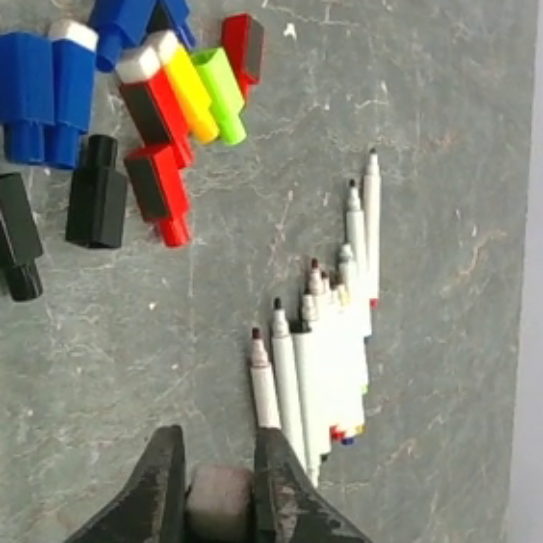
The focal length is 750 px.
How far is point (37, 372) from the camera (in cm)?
21.9
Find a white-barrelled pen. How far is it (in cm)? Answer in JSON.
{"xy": [372, 160], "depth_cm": 40.6}
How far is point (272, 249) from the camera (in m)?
0.33
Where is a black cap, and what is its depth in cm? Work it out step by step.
Location: (99, 185)
Opposite edges: (92, 247), (104, 134)
Size in pixels = sqrt((104 - 92)**2 + (247 - 134)**2) = 114 px
True size ~ 3.5 cm
Depth = focal length * true size / size in pixels = 750 * 3.5 / 114 = 23.0 cm
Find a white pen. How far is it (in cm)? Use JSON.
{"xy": [284, 349], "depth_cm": 33.0}
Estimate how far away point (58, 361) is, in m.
0.23
